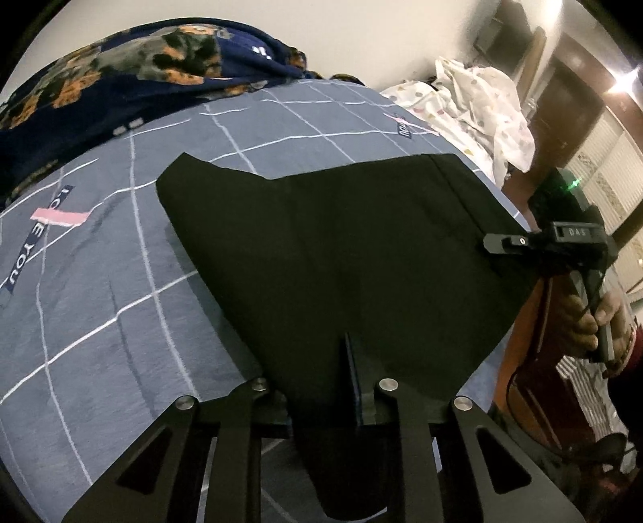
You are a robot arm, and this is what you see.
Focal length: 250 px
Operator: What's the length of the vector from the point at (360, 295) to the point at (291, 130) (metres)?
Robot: 0.263 metres
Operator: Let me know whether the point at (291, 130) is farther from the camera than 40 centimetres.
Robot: No
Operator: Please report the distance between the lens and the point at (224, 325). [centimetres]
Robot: 15.0 centimetres
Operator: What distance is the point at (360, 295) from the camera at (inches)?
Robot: 5.7 inches
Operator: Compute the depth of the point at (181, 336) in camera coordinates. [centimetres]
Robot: 13.7 centimetres
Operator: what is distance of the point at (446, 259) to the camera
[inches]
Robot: 6.8 inches
